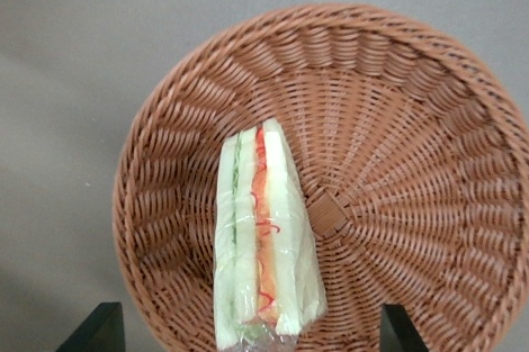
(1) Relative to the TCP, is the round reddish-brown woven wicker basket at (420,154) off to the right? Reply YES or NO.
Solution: YES
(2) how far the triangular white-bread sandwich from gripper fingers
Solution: 96mm
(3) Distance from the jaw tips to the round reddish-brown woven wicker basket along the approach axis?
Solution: 167mm
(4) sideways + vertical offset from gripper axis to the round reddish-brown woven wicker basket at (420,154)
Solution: 111mm right, 37mm up
